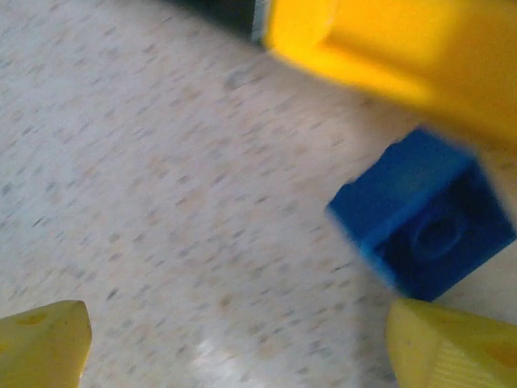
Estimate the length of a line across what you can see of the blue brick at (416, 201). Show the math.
Real size ≈ 3.6 cm
Edge pixels: (381, 156), (469, 271)
Size in the image = √((469 - 381)² + (271 - 156)²) = 145 px
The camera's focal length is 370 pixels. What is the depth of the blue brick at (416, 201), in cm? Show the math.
Depth = focal length · real size / size in the image = 370 · 3.6 / 145 = 9.2 cm
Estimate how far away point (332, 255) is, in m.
0.12
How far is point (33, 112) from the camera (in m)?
0.17
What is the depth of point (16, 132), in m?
0.17
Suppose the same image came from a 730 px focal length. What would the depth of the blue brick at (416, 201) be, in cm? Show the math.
Depth = focal length · real size / size in the image = 730 · 3.6 / 145 = 18.1 cm
